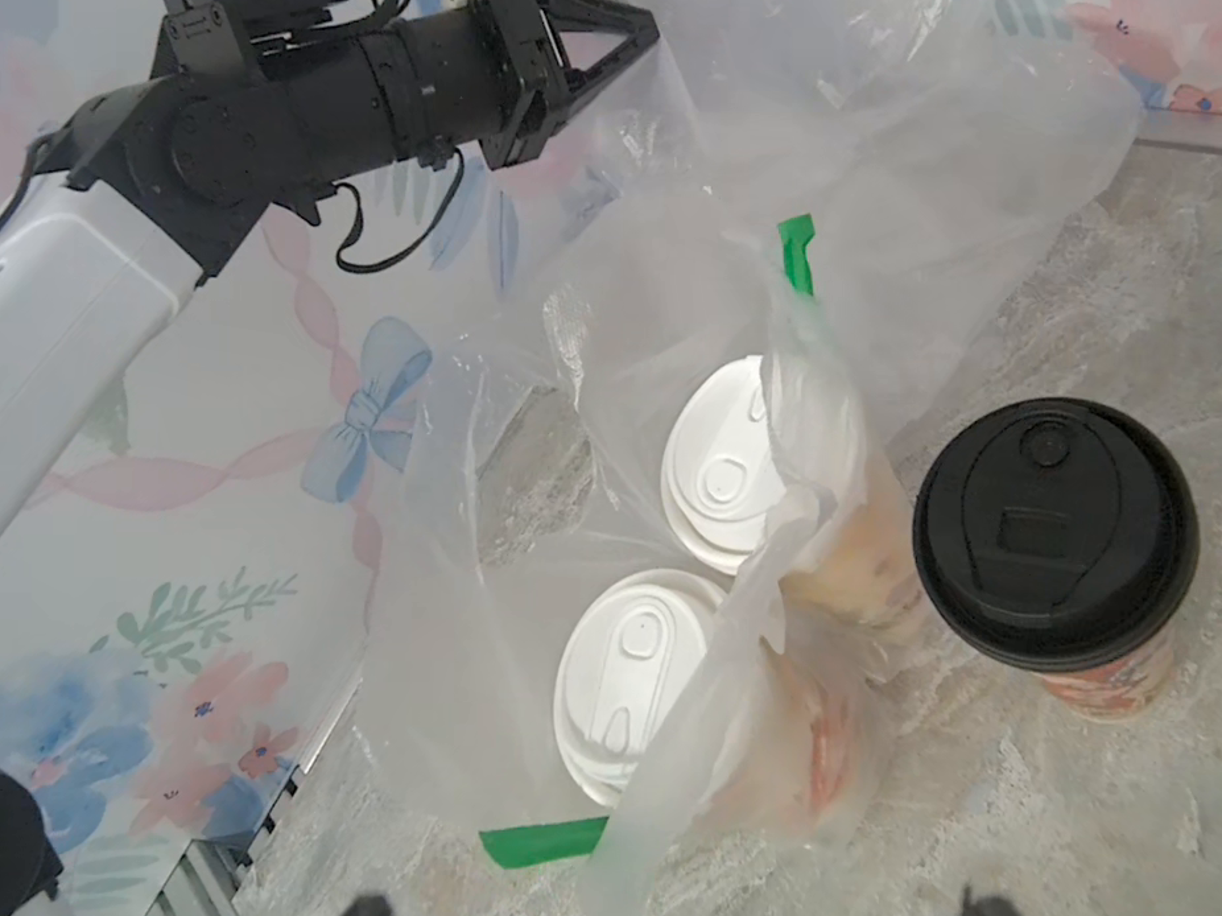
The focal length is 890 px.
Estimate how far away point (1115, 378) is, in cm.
48.6
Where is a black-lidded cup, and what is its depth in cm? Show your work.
Pixel: (1053, 502)
Opposite edges: (995, 658), (1142, 426)
Size in the image = sqrt((1142 - 995)**2 + (658 - 426)**2) = 275 px
Real size ~ 8.7 cm
Depth = focal length * real size / size in the image = 890 * 8.7 / 275 = 28.2 cm
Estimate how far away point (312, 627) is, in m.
0.714
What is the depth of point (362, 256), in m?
0.655
